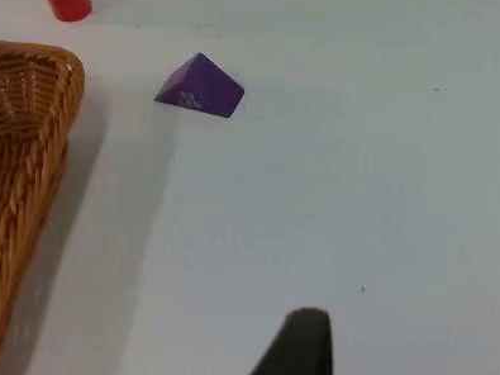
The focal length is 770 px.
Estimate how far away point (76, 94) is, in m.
0.47
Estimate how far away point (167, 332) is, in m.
0.42
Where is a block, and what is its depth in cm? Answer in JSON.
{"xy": [199, 86], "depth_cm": 52.1}
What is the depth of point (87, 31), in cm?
59.8
